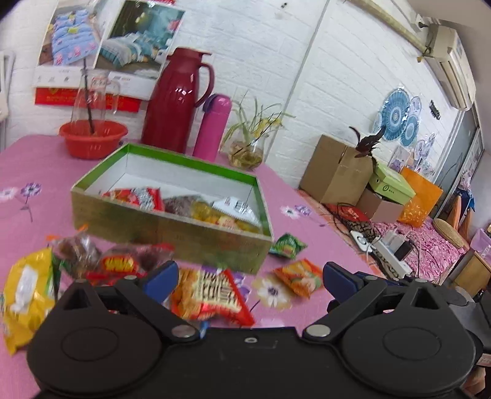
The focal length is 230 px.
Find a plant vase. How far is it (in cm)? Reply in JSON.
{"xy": [245, 153], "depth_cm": 66.0}
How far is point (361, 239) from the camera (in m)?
0.695
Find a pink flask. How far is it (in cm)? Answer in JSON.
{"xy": [212, 126], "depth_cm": 52.8}
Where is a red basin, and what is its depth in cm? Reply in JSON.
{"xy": [92, 138], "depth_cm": 37.5}
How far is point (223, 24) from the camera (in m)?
0.497
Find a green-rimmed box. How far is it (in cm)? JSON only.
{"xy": [172, 227], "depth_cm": 26.1}
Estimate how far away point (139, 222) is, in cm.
25.4
